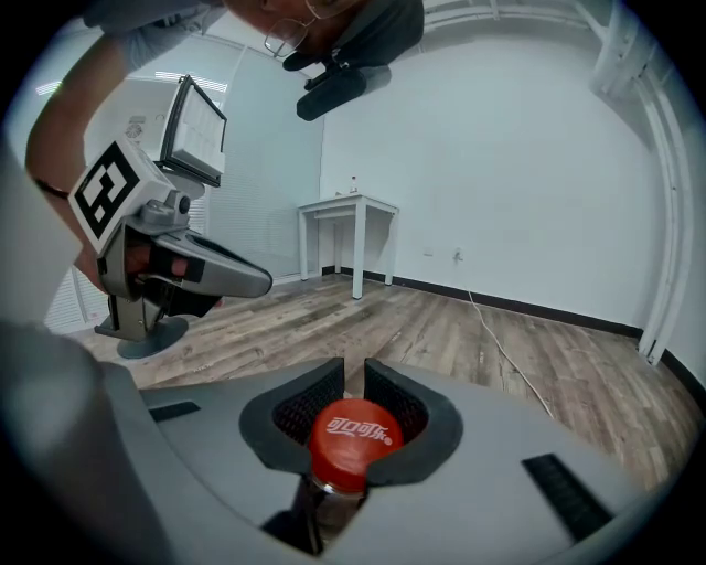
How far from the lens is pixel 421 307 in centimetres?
110.4

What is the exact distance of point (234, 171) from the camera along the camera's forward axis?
3.395 ft

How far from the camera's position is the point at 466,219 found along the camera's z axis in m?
1.135

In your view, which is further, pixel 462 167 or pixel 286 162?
pixel 286 162

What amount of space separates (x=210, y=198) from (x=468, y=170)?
2008mm

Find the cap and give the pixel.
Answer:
(351, 434)

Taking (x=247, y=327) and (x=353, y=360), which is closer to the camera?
(x=353, y=360)

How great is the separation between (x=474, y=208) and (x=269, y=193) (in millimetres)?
1730

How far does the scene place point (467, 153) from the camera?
0.999 m

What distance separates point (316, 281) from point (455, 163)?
1640 mm

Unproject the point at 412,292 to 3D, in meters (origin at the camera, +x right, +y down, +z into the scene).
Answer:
(0.494, 0.151, 1.403)

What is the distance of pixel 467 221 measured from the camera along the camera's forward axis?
1.132 meters

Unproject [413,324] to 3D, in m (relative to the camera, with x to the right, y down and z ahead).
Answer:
(0.319, 0.273, 0.873)

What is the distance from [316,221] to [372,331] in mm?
1397

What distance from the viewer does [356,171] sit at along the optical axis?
1.622m

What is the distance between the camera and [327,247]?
6.358 ft

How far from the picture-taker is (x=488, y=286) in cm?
110.9

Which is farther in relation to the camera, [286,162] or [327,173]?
[327,173]
